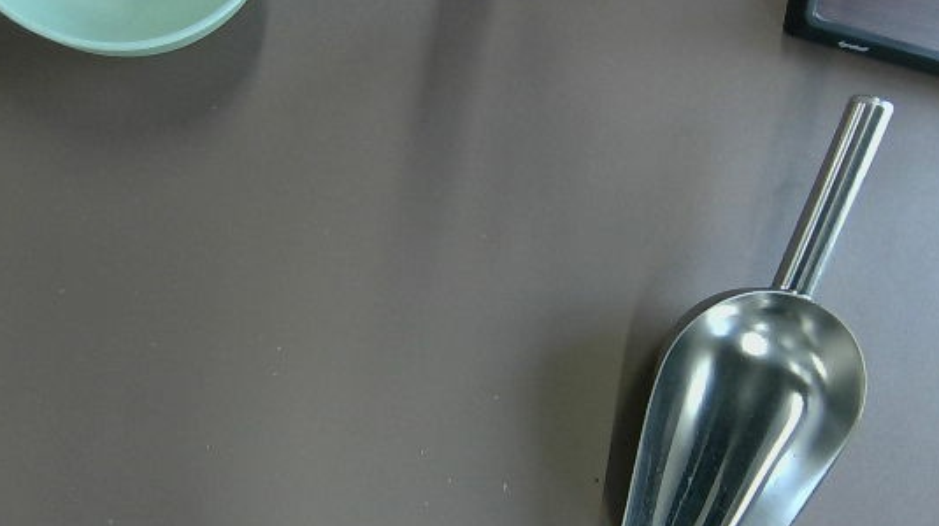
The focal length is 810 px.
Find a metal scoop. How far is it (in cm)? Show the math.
Pixel: (759, 391)
Edges: (704, 301), (864, 393)
Apparent size = sqrt((864 - 704)^2 + (393 - 301)^2) = 185 px
Physical size ≈ 8.5 cm
Depth = focal length * physical size / apparent size = 810 * 8.5 / 185 = 37.2 cm
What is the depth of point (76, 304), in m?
0.365
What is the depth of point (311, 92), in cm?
38.2
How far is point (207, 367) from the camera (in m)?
0.371
